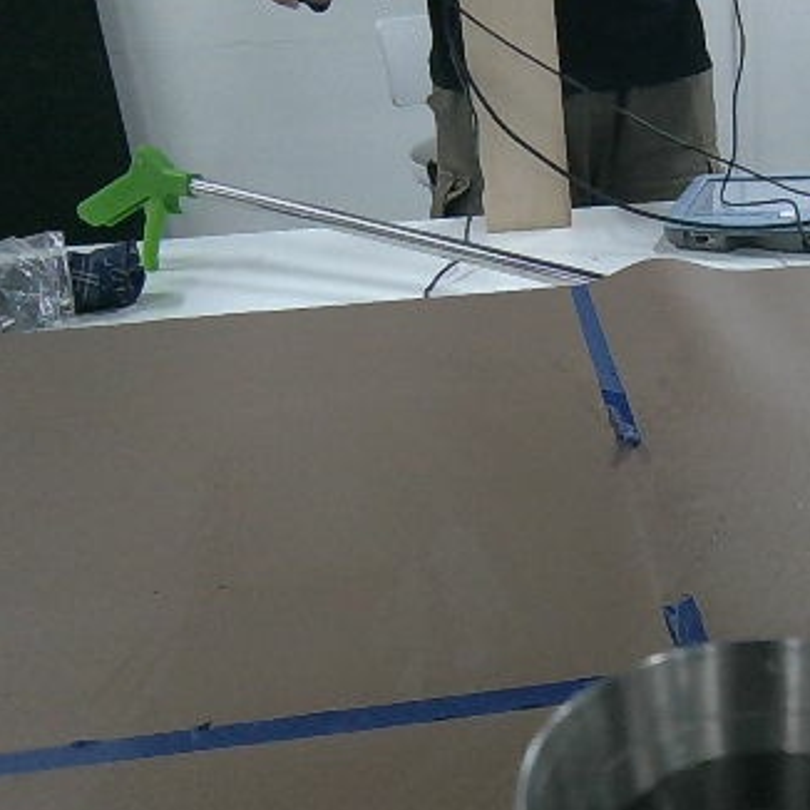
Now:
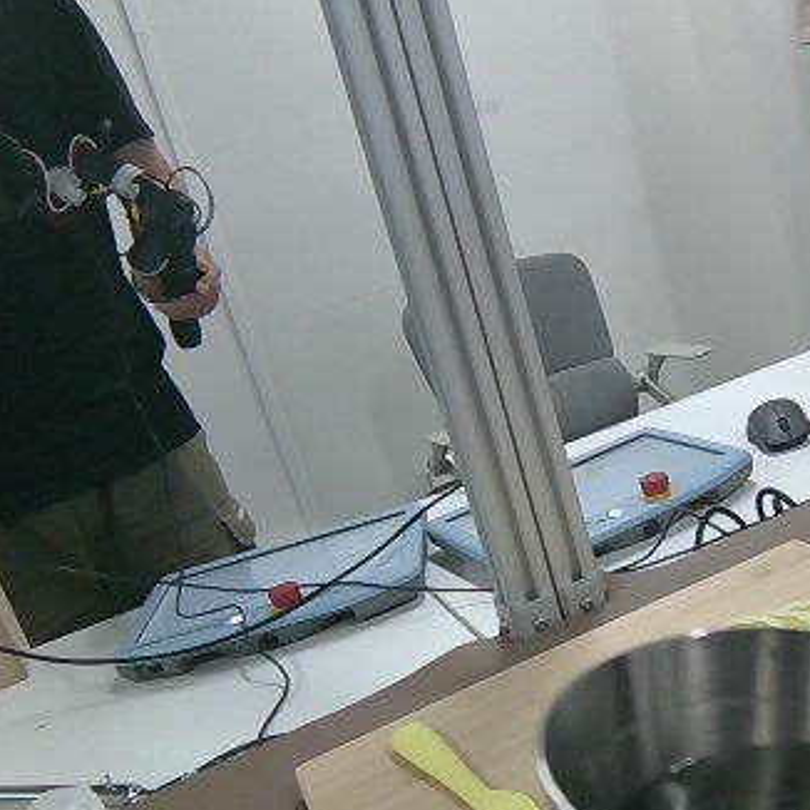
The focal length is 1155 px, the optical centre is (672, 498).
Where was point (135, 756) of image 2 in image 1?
hidden
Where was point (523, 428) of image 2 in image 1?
out of view
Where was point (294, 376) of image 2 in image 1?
[770, 72]
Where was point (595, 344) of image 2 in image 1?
out of view
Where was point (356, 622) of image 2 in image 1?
out of view
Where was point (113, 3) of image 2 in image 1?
out of view
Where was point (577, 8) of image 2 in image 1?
out of view
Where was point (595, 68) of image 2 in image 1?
out of view
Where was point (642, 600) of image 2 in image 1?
out of view
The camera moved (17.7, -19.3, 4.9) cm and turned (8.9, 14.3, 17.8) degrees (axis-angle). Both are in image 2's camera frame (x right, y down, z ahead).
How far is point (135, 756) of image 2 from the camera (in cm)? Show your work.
In image 1: hidden, so can't triangulate
Depth by eye ≈ 94.2 cm
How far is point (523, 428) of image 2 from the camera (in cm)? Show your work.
In image 1: out of view, so can't triangulate
Depth by eye ≈ 69.1 cm
